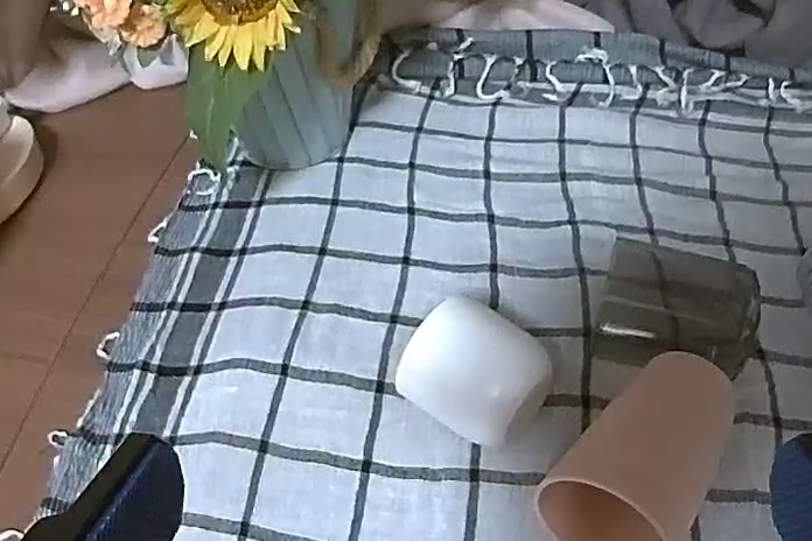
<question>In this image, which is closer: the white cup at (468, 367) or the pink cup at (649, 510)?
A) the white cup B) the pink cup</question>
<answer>B</answer>
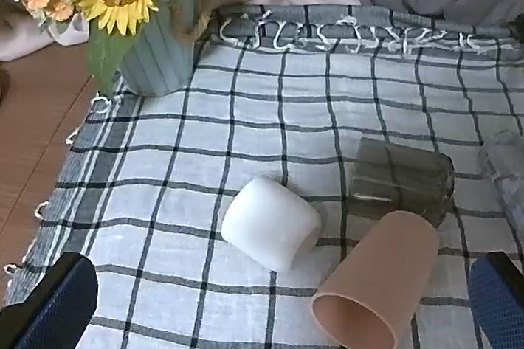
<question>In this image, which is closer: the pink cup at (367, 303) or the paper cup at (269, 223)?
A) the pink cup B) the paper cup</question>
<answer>A</answer>
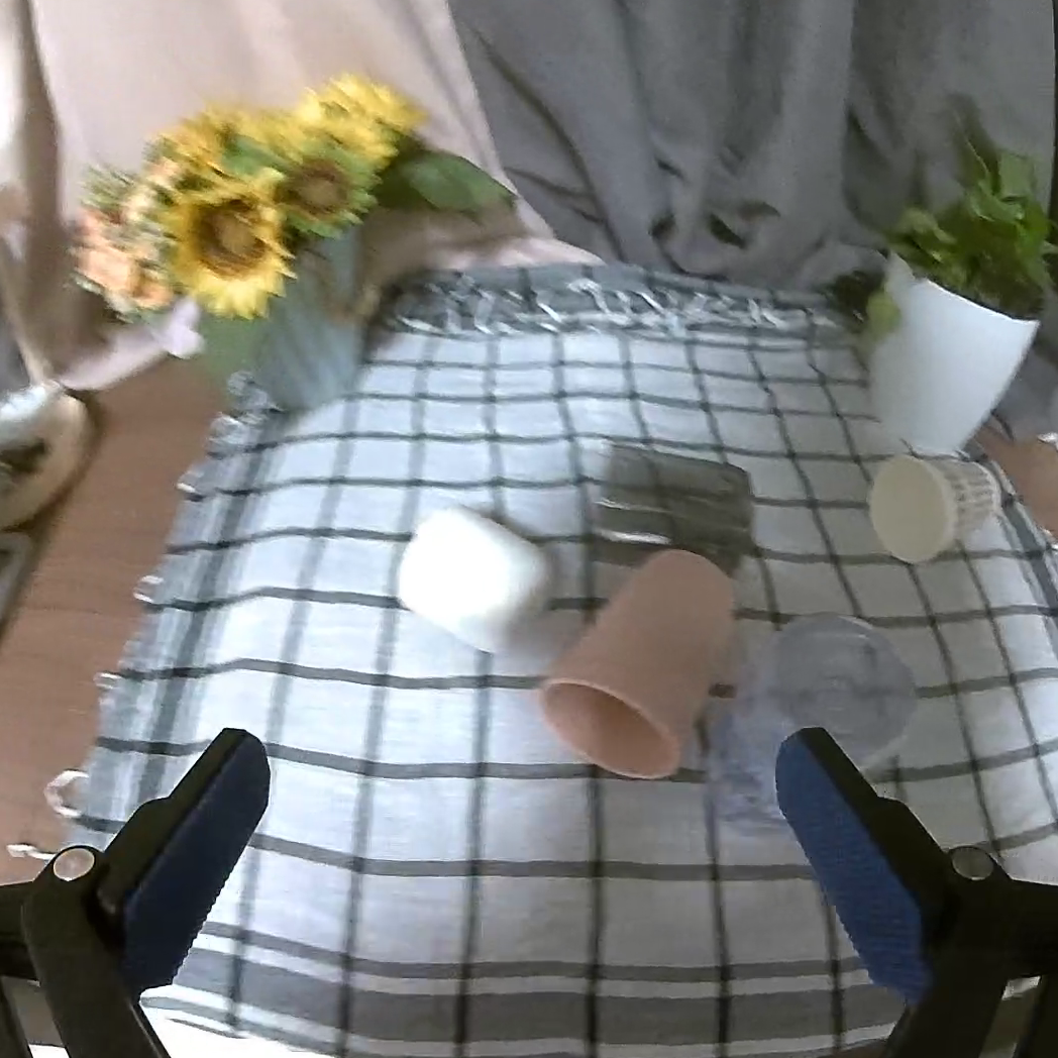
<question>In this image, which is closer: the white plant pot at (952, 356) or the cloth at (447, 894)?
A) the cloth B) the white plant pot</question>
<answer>A</answer>
